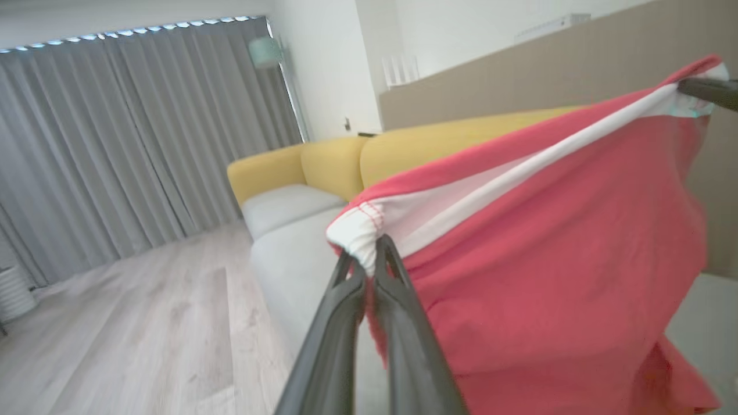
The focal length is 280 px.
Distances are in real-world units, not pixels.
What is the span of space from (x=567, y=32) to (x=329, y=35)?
64.26 inches

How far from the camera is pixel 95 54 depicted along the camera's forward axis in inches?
98.55

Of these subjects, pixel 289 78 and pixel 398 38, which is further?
pixel 289 78

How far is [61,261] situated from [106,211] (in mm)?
608

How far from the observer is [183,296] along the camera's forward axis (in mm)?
1707

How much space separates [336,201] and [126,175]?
2418 mm

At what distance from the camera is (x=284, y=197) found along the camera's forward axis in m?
2.080

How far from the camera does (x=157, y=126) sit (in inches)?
110.41

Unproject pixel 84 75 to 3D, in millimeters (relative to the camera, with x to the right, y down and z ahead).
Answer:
(-2590, -1211, 2485)

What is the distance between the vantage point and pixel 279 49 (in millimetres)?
2739

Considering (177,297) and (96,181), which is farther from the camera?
(96,181)

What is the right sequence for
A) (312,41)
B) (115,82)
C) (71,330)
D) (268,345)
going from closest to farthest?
1. (268,345)
2. (71,330)
3. (312,41)
4. (115,82)

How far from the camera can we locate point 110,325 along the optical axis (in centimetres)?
153.9

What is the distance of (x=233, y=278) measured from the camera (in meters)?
1.795

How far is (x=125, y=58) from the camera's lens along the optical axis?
2620 mm

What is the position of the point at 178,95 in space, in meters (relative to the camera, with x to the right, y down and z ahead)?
(-1.929, -1.139, 2.857)

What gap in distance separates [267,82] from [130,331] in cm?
274.2
